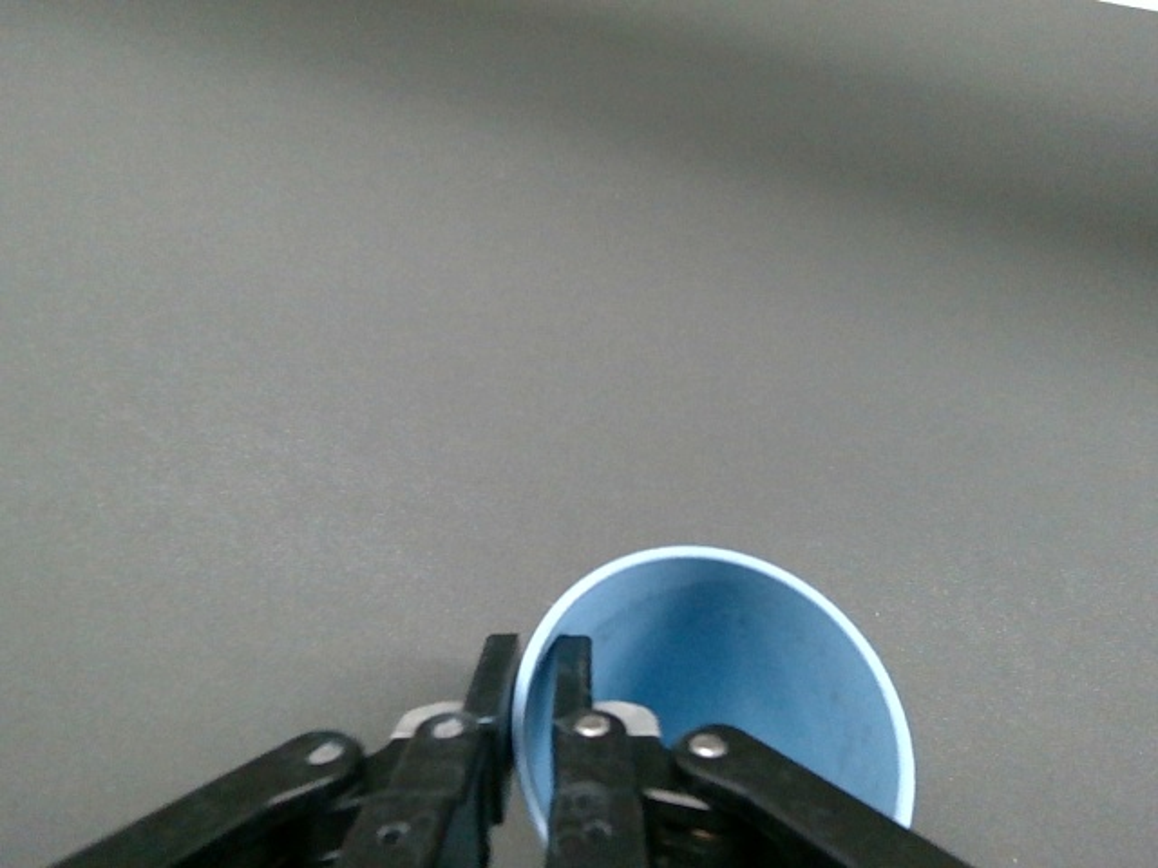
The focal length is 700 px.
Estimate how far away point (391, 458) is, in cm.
27.6
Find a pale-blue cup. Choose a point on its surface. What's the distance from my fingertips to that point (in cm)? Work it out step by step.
Where the fingertips would meet: pixel (540, 706), depth: about 16.4 cm
Pale-blue cup: pixel (706, 633), depth: about 18.4 cm
Ahead = object depth - fingertip depth = 18.4 - 16.4 = 2.0 cm
Right of the fingertips: about 4.2 cm
Down from the fingertips: about -1.2 cm
Distance = sqrt(ahead^2 + right^2 + down^2) = sqrt(2.0^2 + 4.2^2 + (-1.2)^2) = 4.8 cm
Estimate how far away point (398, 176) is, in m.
0.339
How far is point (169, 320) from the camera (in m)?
0.297
